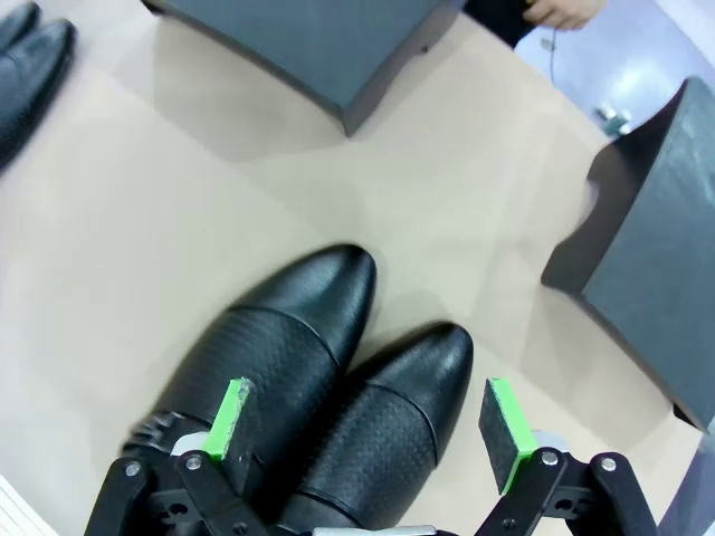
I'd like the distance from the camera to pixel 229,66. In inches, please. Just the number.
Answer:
11.3
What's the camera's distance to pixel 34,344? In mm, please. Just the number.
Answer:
235
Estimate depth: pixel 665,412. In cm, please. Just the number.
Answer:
29.7
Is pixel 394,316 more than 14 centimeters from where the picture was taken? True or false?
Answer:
true
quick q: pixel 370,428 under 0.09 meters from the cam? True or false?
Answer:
false
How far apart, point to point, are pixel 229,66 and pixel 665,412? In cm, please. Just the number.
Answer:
50.5
